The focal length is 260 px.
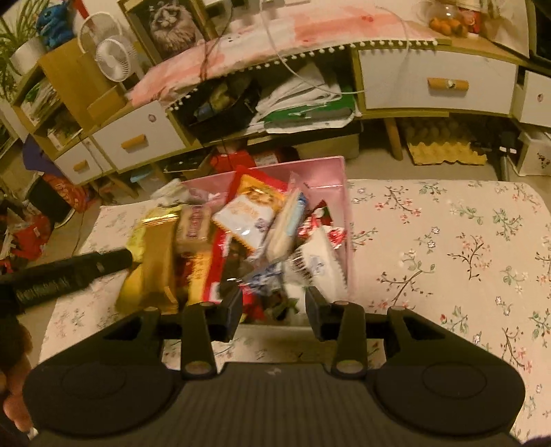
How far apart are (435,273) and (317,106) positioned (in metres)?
0.509

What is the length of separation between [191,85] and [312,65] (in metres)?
0.326

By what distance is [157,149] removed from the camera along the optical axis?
0.776 metres

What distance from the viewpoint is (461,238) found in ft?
0.717

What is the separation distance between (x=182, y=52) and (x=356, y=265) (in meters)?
0.835

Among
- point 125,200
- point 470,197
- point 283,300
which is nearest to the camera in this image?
point 283,300

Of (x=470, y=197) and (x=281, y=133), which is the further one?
(x=281, y=133)

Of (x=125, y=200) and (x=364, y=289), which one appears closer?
(x=364, y=289)

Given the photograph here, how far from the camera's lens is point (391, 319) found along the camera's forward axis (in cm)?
7.9

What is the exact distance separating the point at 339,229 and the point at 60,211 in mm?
1749

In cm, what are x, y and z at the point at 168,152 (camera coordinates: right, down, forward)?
(-35.3, -27.2, 78.7)

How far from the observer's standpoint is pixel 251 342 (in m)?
0.226

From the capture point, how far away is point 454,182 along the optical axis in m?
0.262

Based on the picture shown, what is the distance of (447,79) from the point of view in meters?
0.436

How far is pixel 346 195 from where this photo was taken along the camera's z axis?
0.245m

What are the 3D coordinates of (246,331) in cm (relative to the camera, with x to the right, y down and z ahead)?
(-2.3, 8.4, 20.7)

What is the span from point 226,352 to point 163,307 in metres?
0.074

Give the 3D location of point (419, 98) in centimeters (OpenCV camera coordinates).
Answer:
(37.1, -34.5, 50.9)

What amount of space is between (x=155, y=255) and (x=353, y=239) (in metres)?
0.205

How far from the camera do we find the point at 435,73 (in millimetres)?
436

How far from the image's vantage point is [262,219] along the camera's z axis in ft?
0.779

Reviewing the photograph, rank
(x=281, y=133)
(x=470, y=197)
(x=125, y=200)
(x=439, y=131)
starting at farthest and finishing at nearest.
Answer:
(x=125, y=200), (x=439, y=131), (x=281, y=133), (x=470, y=197)

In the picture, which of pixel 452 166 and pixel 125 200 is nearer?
pixel 452 166
